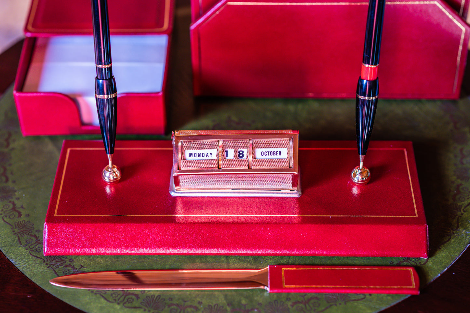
[INFO] true length of the red leather letter opener handle at <343, 279> (cm): 9.0
[INFO] longest side of the letter opener at <253, 279> (cm): 22.3
[INFO] width across the red leather letter opener handle at <343, 279> (cm): 1.5
[INFO] the letter opener at <253, 279> to the red leather letter opener handle at <343, 279> straight line (cm): 5.5
